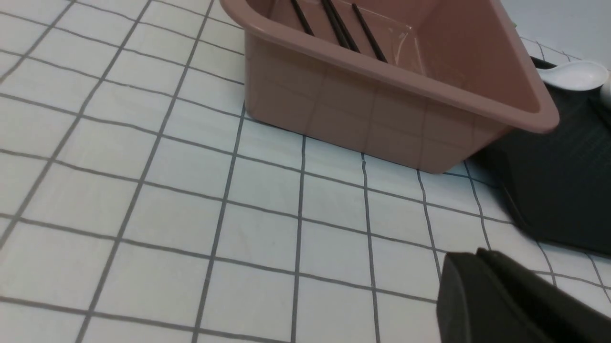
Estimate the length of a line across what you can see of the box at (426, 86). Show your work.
True size ≈ 21.3 cm
Opposite edges: (245, 86), (545, 86)
Apparent size = 545 − 245 = 300 px
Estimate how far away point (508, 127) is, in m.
0.284
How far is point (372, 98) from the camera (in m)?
0.276
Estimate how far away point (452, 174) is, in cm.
35.4
